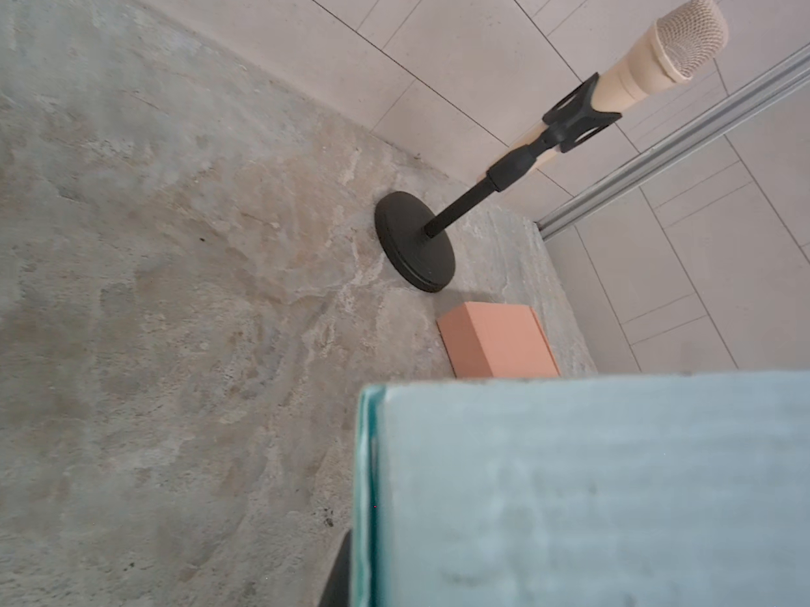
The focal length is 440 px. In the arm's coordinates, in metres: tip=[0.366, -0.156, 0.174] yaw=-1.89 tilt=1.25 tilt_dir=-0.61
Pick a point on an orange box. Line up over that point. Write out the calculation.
Orange box: pixel (493, 334)
Spot straight below the gripper: (375, 550)
Gap right in the image: about 0.263 m
Gap up in the image: about 0.228 m
Image right, in the arm's axes = (cos(yaw), sin(yaw)) = (cos(-1.89), sin(-1.89)) = (-0.314, -0.949)
Image up, in the arm's axes = (-sin(yaw), cos(yaw)) = (0.949, -0.314)
Move = gap right * image right + gap up * image up = 0.263 * (-0.314, -0.949) + 0.228 * (0.949, -0.314) = (0.134, -0.321) m
Target = tip + move = (0.366, -0.156) + (0.134, -0.321) = (0.500, -0.477) m
Length of the move = sqrt(0.134^2 + (-0.321)^2) = 0.348 m
Lined up before moving (within 0.02 m)? 0.348 >= 0.02, so no
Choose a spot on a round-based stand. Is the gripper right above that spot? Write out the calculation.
Round-based stand: pixel (423, 258)
Spot straight below the gripper: (375, 550)
Gap right in the image: about 0.192 m
Gap up in the image: about 0.299 m
Image right, in the arm's axes = (cos(yaw), sin(yaw)) = (cos(-1.89), sin(-1.89)) = (-0.314, -0.949)
Image up, in the arm's axes = (-sin(yaw), cos(yaw)) = (0.949, -0.314)
Move = gap right * image right + gap up * image up = 0.192 * (-0.314, -0.949) + 0.299 * (0.949, -0.314) = (0.223, -0.276) m
Target = tip + move = (0.366, -0.156) + (0.223, -0.276) = (0.589, -0.432) m
Length of the move = sqrt(0.223^2 + (-0.276)^2) = 0.355 m
Lined up (within 0.02 m)? 0.355 >= 0.02, so no
